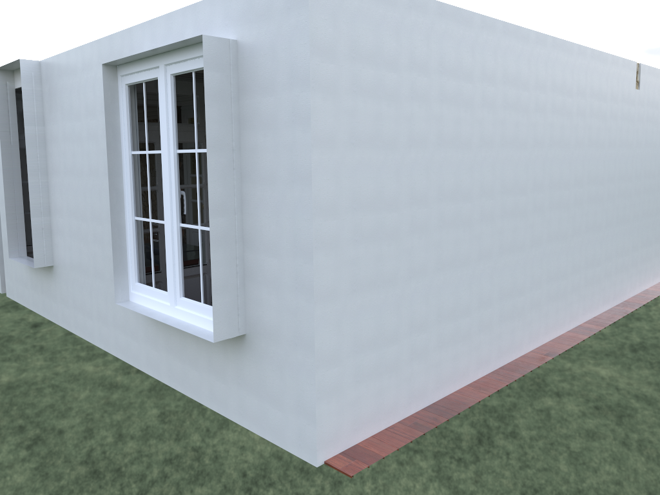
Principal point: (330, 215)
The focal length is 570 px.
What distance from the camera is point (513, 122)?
498cm

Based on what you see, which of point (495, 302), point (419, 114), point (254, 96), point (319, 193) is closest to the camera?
point (319, 193)

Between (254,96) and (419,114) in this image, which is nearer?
(254,96)

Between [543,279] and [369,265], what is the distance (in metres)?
2.61

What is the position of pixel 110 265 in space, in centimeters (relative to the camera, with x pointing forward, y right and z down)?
(547, -210, 48)

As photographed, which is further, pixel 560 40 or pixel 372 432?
pixel 560 40

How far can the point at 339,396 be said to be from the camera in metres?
3.64

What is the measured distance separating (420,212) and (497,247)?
3.84ft

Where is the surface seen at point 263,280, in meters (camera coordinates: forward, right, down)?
(3.76, -0.44, 0.43)

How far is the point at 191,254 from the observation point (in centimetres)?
620

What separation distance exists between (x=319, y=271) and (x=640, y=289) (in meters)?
6.10

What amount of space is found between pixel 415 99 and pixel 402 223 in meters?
0.87

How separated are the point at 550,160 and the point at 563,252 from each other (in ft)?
3.38

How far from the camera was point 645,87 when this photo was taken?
7.33 metres

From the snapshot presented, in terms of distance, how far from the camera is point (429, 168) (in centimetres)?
416

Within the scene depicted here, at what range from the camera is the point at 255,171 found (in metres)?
3.73

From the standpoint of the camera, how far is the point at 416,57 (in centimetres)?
396

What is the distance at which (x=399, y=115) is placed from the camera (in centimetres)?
388

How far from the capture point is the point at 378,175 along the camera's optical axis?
376 cm

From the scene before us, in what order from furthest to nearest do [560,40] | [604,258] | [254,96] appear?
[604,258] > [560,40] > [254,96]

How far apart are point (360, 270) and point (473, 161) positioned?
151 centimetres

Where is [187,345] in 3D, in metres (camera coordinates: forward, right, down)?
(4.55, -1.13, 1.03)

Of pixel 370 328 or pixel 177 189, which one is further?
pixel 177 189
